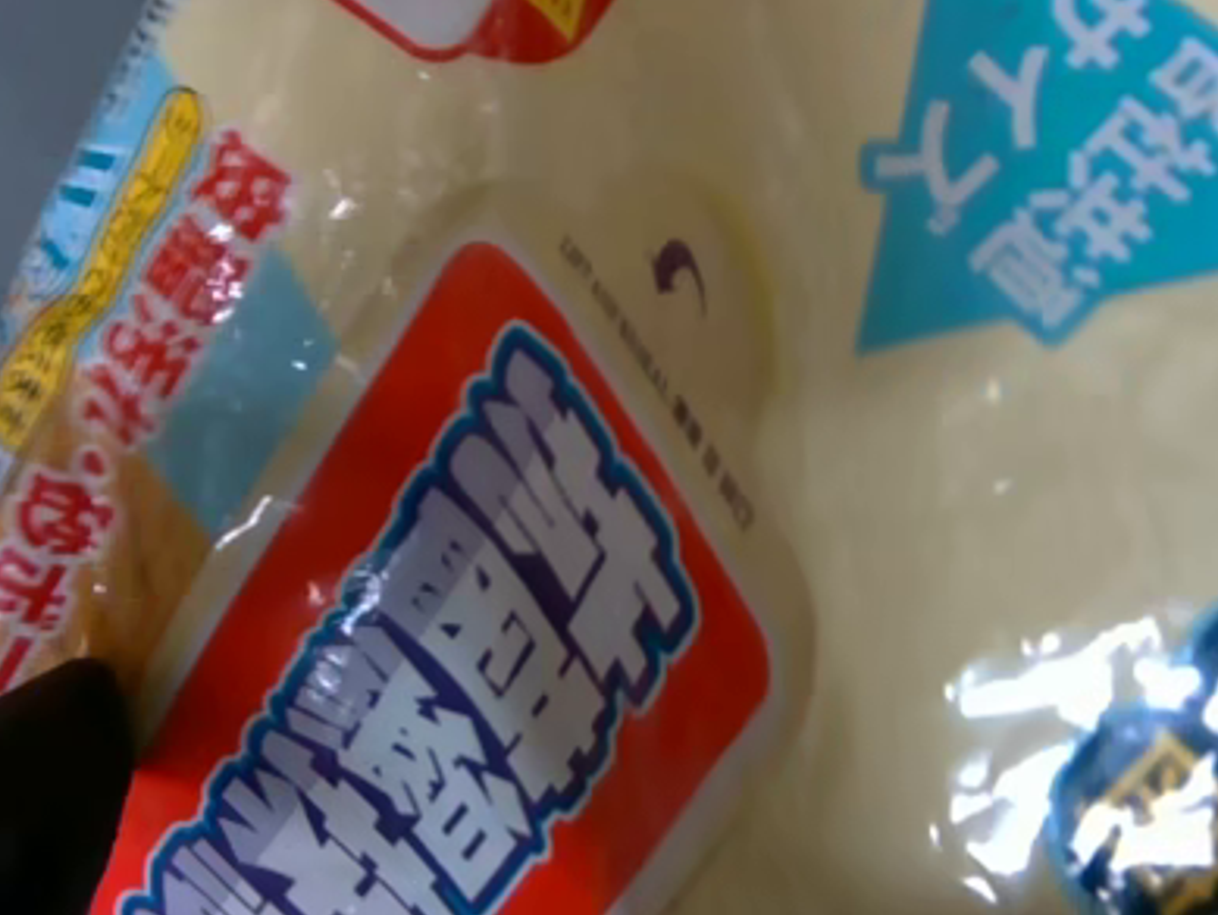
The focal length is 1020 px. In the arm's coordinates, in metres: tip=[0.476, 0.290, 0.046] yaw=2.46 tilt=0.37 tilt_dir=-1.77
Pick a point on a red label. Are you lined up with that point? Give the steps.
Red label: at (533, 650)
Where the gripper would land: (636, 720)
Error right in the picture ≈ -0.008 m
Error up in the picture ≈ 0.009 m
Picture right, in the arm's axes = (cos(yaw), sin(yaw)) = (cos(2.46), sin(2.46)) = (-0.777, 0.630)
Picture up, in the arm's axes = (-sin(yaw), cos(yaw)) = (-0.630, -0.777)
Move = error right × picture right + error up × picture up = -0.008 × (-0.777, 0.630) + 0.009 × (-0.630, -0.777) = (0.001, -0.012) m
Goal = tip + move = (0.476, 0.290) + (0.001, -0.012) = (0.477, 0.278) m
Distance to move = √(0.001² + (-0.012)²) = 0.012 m
Lined up (within 0.02 m)? 0.012 < 0.02, so yes
